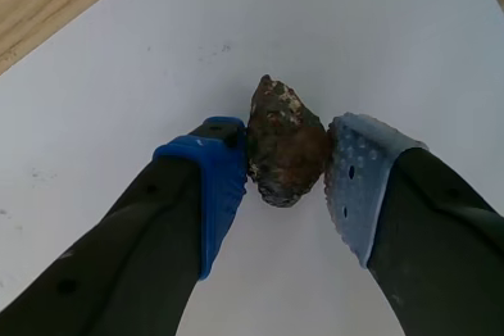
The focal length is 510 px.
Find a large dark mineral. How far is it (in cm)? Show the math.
Location: (290, 145)
Edge pixels: (248, 141), (330, 141)
Apparent span = 330 - 248 = 82 px
True span ≈ 2.1 cm
Depth = focal length · true span / apparent span = 510 · 2.1 / 82 = 13.1 cm
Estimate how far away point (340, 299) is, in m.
0.132
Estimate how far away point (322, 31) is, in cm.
11.6
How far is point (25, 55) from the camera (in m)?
0.111
